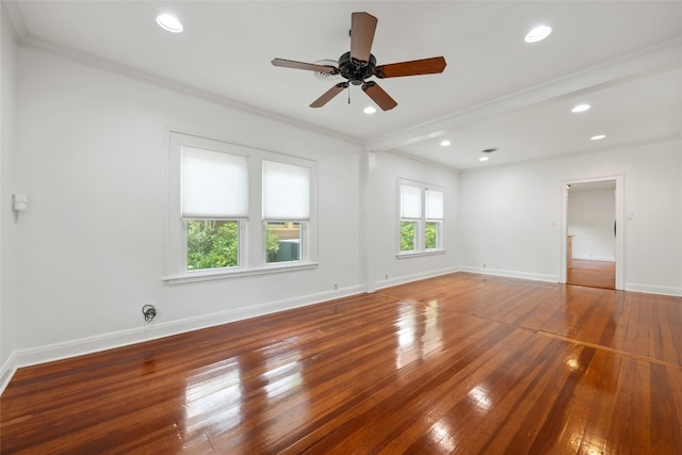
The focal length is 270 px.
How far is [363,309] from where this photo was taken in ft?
13.8

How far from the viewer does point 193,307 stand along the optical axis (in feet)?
10.9

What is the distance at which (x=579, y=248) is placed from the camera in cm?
1039

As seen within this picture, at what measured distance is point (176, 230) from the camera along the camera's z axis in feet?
10.5

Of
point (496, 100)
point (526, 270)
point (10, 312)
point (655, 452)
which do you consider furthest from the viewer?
point (526, 270)

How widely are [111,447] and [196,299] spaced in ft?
6.13

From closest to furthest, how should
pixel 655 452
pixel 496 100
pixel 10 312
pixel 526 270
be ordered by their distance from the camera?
pixel 655 452, pixel 10 312, pixel 496 100, pixel 526 270

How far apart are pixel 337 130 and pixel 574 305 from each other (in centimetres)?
480

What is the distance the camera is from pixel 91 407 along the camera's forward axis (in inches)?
75.6

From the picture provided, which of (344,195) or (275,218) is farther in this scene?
(344,195)

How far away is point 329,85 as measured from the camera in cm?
316

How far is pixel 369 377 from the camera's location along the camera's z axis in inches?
90.2

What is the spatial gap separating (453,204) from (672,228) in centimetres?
398

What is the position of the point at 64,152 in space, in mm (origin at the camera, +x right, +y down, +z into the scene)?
(-2636, -711, 2604)

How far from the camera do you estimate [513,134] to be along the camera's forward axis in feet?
15.6

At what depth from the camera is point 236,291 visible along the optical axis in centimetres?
366

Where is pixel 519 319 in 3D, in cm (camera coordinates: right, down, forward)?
(243, 125, 372)

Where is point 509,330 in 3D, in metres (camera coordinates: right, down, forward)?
(2.04, 1.25, 3.30)

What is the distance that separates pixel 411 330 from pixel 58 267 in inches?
146

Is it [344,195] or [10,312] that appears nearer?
[10,312]

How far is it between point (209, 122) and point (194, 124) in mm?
183

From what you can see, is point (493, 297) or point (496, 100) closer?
point (496, 100)

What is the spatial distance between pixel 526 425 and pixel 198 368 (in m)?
2.56
